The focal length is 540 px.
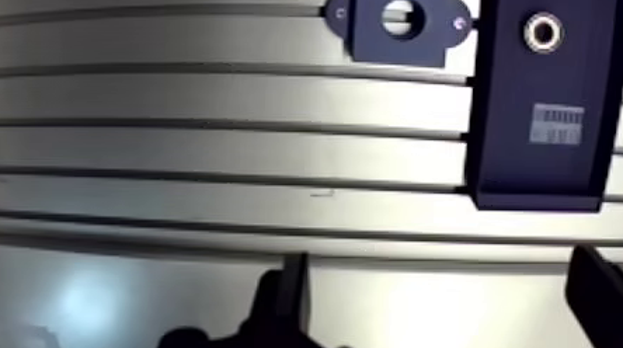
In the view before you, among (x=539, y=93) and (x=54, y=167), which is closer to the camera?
(x=539, y=93)

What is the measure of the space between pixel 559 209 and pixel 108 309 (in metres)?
0.46

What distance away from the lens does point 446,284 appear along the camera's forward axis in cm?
50.6

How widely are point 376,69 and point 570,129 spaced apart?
183 millimetres

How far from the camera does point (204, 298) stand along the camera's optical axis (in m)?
0.52

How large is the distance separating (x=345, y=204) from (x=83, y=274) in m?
0.28

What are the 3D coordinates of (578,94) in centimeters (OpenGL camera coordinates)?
(23.5, 7.3, -43.3)

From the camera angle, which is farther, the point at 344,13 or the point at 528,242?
the point at 528,242

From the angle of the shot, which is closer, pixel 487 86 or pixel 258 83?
pixel 487 86

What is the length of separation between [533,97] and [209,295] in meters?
0.36

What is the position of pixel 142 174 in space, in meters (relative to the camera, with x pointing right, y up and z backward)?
(-0.158, 0.000, -0.488)

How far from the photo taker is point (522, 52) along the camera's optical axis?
0.42 m

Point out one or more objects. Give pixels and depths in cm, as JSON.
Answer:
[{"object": "dark tray", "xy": [505, 84], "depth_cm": 43.5}, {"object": "housing", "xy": [369, 41], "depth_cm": 40.9}, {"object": "bearing", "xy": [543, 31], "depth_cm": 41.4}, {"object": "table", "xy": [176, 128], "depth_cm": 46.8}, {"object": "pale label", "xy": [557, 122], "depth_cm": 44.3}]

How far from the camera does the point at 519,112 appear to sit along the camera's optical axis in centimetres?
44.3

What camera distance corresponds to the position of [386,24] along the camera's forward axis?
1.392ft

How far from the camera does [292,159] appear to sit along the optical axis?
18.63 inches

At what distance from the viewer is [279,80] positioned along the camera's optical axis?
449 millimetres

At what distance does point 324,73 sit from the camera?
0.45m
